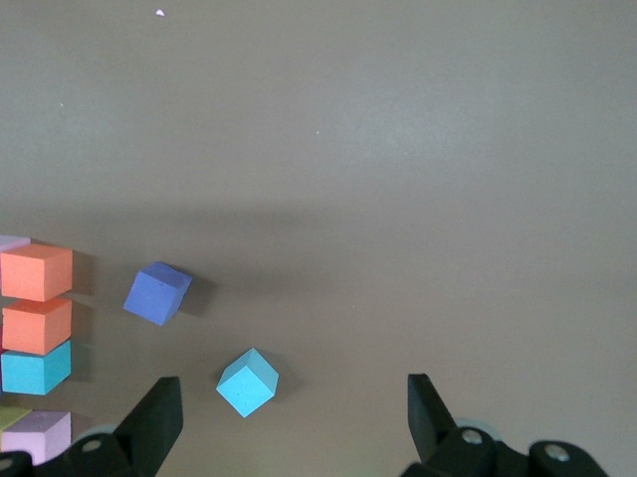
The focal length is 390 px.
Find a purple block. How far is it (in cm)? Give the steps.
Position in the image: (155, 292)
Endpoints: (145, 318), (170, 266)
Size in pixels = √((170 - 145)² + (318 - 266)²) = 58 px
True size ≈ 8.0 cm
Distance = focal length · true size / size in pixels = 390 · 8.0 / 58 = 53.8 cm
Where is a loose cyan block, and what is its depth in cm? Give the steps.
Position in the image: (247, 382)
Endpoints: (229, 402), (269, 363)
Size in pixels = √((269 - 229)² + (402 - 363)²) = 56 px
True size ≈ 7.8 cm
Distance = focal length · true size / size in pixels = 390 · 7.8 / 56 = 54.3 cm
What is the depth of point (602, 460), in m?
0.612
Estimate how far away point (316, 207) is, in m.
0.548
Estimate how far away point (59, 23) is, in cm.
50.9
